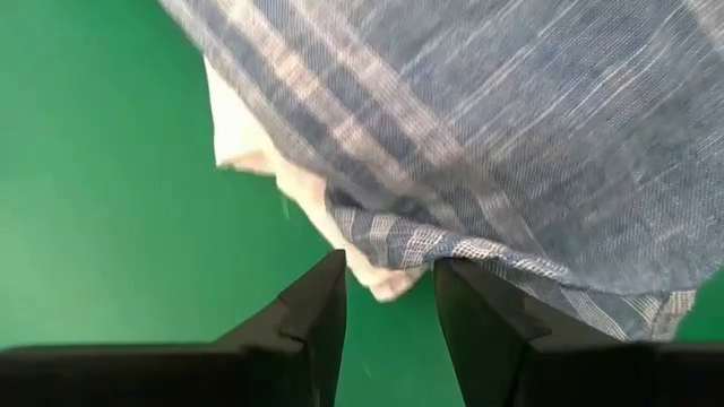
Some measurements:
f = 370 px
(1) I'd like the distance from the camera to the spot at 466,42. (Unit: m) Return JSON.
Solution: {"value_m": 0.092}
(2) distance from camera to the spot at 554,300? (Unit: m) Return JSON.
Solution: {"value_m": 0.113}
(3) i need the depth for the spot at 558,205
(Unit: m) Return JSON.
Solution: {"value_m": 0.103}
